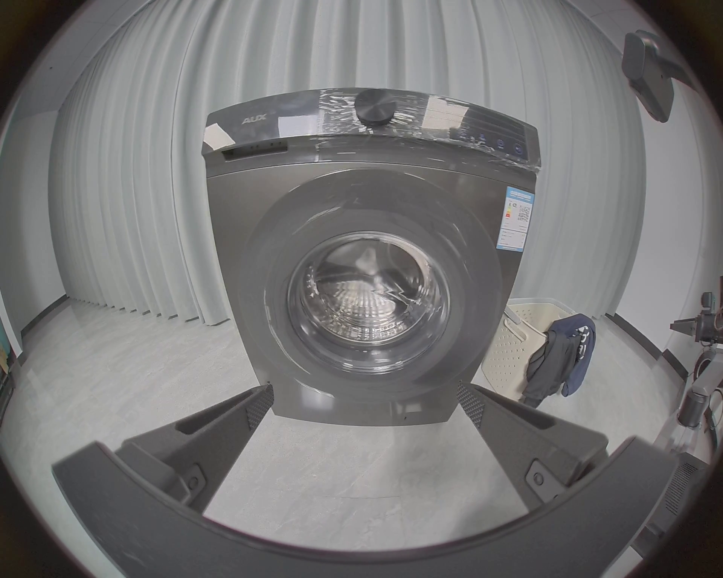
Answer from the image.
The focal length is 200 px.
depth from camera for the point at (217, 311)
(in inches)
38.5

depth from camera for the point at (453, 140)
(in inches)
8.8

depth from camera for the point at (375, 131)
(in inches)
8.9

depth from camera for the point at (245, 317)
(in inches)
13.5

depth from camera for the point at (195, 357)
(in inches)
30.1

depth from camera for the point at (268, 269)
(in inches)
12.3

